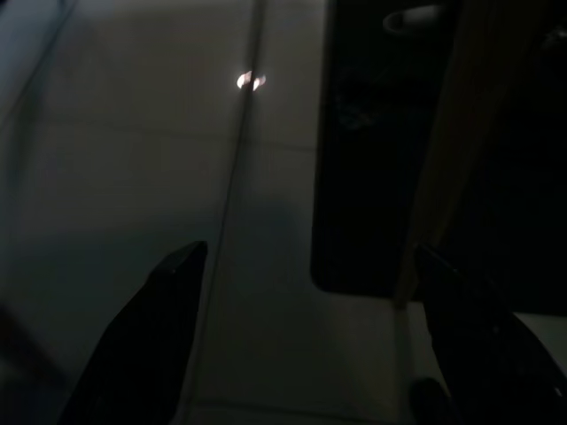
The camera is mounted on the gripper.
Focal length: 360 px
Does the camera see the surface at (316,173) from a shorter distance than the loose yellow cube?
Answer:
loose yellow cube not visible
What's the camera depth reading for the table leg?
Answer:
0.330 m
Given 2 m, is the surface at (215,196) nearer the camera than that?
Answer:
yes
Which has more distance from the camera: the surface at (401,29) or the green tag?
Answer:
not in view
